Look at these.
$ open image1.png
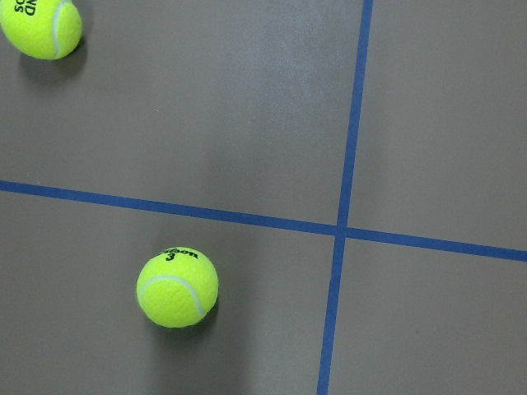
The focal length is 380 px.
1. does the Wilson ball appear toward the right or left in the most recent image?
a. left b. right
a
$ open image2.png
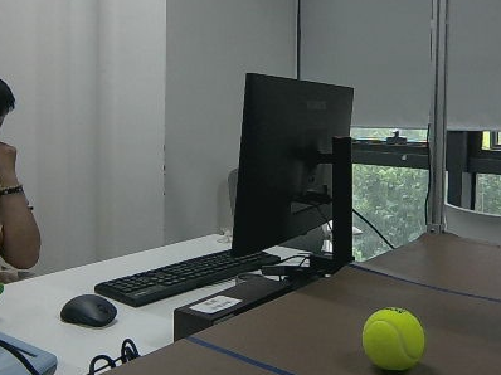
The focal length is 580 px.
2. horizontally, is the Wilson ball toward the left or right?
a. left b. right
b
